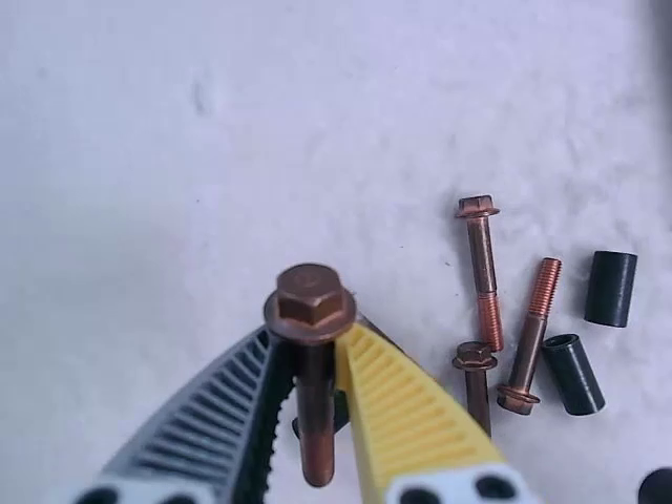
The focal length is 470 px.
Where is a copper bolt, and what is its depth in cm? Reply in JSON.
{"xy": [517, 399], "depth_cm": 22.0}
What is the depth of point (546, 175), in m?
0.227
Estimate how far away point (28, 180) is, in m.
0.255
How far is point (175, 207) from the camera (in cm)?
24.7
